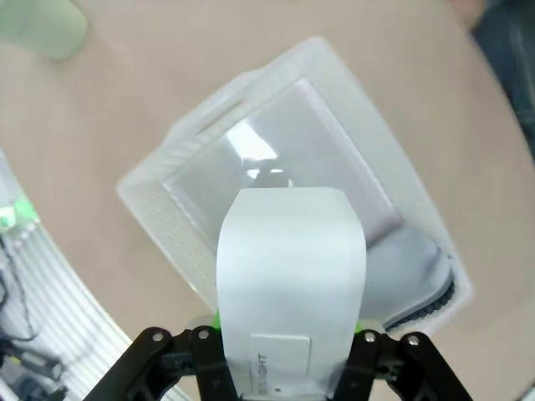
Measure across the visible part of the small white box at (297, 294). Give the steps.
Real size ≈ 4.3 cm
Edges: (217, 294), (363, 294)
Size in the image = 363 - 217 = 146 px
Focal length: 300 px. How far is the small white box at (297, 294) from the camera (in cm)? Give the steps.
Distance = focal length × real size / size in the image = 300 × 4.3 / 146 = 8.8 cm
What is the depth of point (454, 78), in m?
0.300
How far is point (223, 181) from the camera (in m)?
0.310
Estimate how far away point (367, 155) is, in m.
0.294
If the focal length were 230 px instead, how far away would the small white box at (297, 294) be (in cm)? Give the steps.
Distance = focal length × real size / size in the image = 230 × 4.3 / 146 = 6.8 cm
